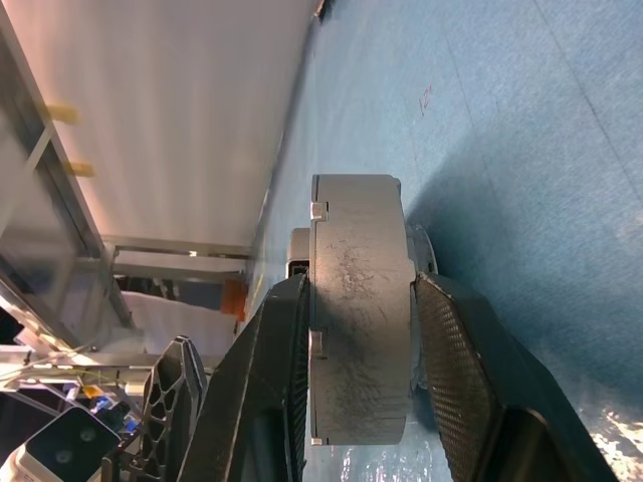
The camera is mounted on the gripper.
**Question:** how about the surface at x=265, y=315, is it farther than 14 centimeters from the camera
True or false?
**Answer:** False

